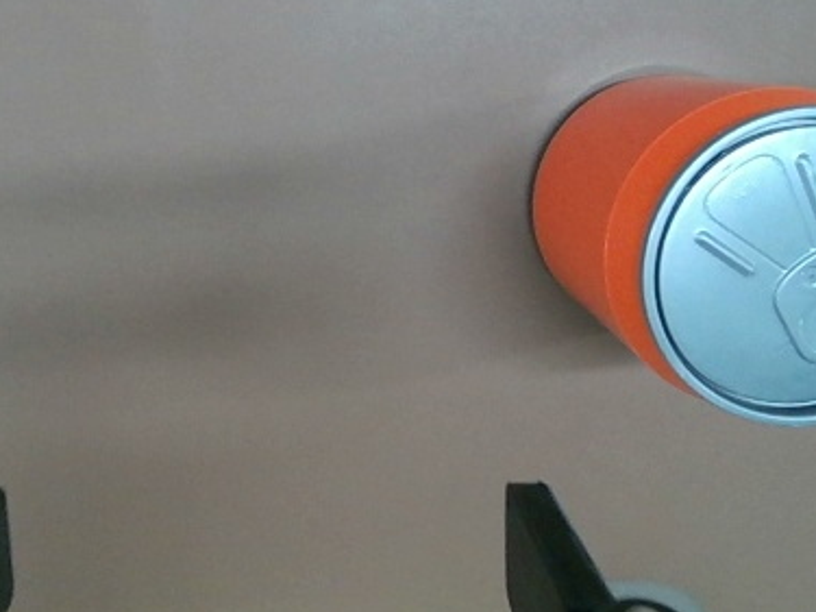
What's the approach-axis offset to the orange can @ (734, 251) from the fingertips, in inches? Looks like 10.2 inches.
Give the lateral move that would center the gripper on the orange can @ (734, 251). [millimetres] 225 millimetres right, roughly.
